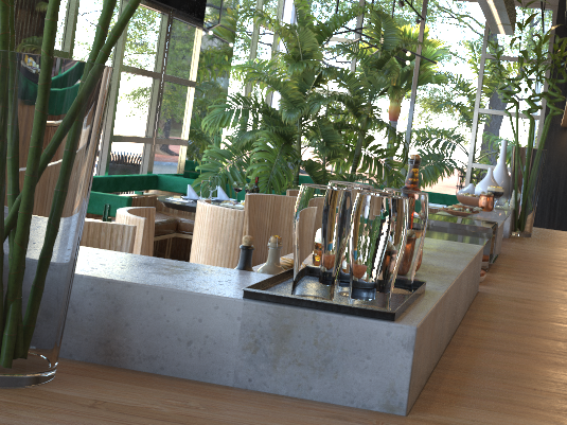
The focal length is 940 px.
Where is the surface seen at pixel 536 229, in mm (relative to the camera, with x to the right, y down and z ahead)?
(1661, 119, 6073)

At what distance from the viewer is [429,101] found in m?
13.8

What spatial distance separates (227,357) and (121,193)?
8.48 metres

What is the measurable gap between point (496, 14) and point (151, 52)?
557 centimetres

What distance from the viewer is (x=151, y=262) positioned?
78.3 inches

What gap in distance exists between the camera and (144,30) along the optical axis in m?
9.90

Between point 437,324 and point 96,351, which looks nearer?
point 96,351

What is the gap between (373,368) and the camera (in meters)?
1.62

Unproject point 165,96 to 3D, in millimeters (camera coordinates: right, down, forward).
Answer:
(-1260, -1256, 10371)

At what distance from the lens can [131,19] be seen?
9.59 m

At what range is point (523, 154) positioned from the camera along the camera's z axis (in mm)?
5284

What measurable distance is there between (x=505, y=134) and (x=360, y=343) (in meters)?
12.3

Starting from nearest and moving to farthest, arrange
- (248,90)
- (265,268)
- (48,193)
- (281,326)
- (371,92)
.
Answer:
(48,193) < (281,326) < (265,268) < (371,92) < (248,90)

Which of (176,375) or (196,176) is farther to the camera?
(196,176)

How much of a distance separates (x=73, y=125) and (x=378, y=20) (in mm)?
9175

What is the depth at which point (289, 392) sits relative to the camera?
1665mm

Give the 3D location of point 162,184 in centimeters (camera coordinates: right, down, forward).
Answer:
(-127, -31, 1030)

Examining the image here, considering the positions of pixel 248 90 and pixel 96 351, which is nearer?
pixel 96 351

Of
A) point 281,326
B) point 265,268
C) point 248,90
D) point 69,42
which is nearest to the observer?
point 281,326

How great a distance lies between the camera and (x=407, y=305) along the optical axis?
1.76m

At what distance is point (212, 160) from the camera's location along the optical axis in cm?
1012

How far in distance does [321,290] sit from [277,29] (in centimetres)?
887

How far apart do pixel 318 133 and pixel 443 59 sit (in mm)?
3982
